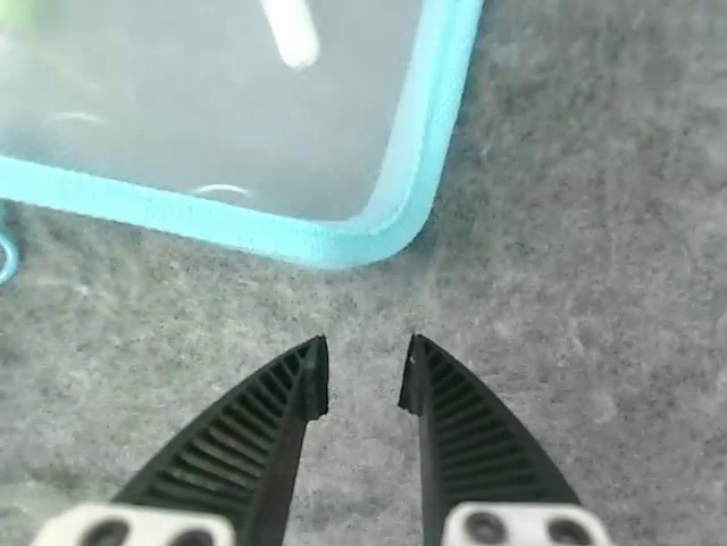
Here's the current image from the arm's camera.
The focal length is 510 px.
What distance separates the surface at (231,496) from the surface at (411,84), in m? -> roughly 0.118 meters
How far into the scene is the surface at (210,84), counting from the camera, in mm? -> 149 millimeters or so.
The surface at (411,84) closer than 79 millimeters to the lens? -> Nope.
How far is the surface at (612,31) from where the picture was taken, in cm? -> That's 14.8 centimeters.
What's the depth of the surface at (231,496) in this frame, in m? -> About 0.082 meters.
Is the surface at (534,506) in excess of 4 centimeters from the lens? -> Yep.
